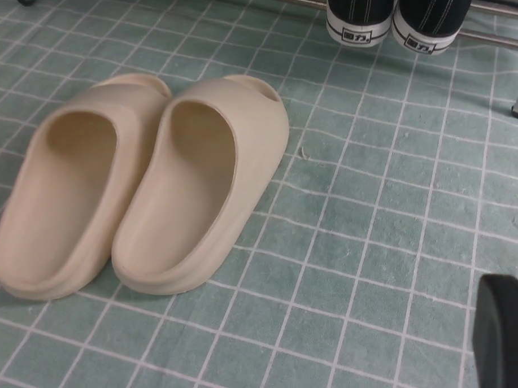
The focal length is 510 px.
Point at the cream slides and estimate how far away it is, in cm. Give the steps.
Pixel: (135, 178)
Opposite edges: (14, 186), (265, 186)
Apparent size = 265 - 14 = 251 px
Real size ~ 21.6 cm
Depth = focal length * real size / apparent size = 510 * 21.6 / 251 = 43.9 cm
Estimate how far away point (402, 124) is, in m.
0.567
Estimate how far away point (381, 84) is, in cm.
60.9
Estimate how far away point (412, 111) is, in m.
0.581
